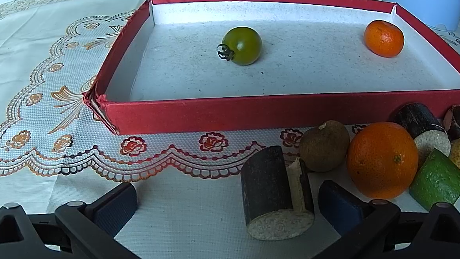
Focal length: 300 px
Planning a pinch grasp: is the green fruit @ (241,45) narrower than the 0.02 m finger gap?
No
